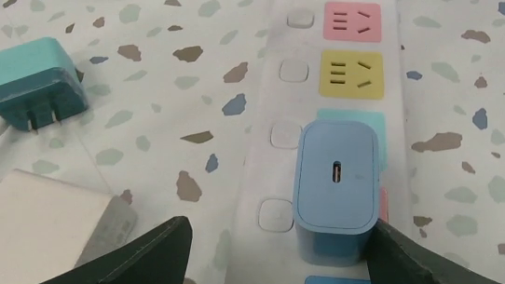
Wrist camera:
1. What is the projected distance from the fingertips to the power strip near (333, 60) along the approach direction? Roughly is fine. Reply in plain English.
To be level with the power strip near (333, 60), the gripper must still advance 4 inches.
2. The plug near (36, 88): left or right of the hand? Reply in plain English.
The lateral correction needed for the plug near (36, 88) is to the left.
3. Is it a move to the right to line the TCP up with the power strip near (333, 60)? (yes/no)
Yes.
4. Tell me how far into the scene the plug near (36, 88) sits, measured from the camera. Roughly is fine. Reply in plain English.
The camera sees the plug near (36, 88) at a depth of 8 inches.
